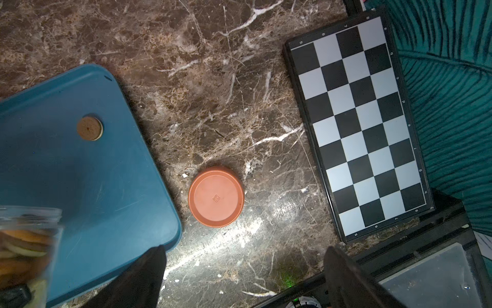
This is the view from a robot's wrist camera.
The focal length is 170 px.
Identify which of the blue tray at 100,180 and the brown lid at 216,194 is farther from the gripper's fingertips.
blue tray
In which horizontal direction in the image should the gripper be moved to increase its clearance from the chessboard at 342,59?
left
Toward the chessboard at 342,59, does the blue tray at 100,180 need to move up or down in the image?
up
